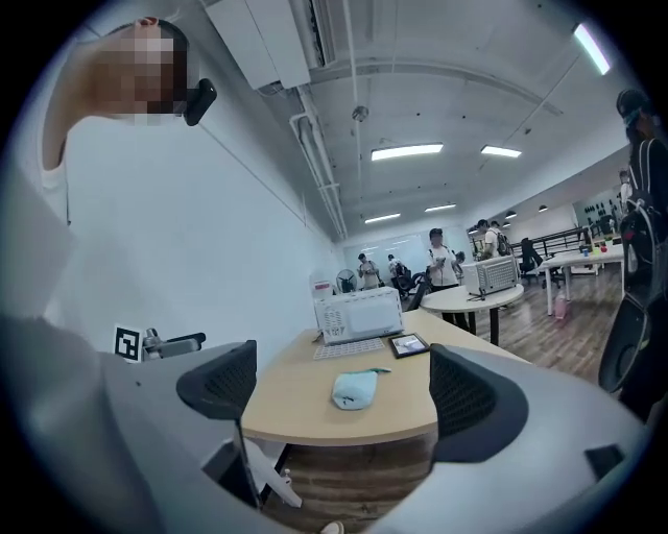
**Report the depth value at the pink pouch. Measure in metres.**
I don't see the pink pouch anywhere in the frame.

**Give the pixel coordinates of the pouch.**
355,389

**Measure how far the surface at 410,174 and the surface at 344,146 are from each other. Measure in metres.**
2.32m

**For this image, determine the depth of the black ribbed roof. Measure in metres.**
I can't answer that: there isn't a black ribbed roof in the photo.

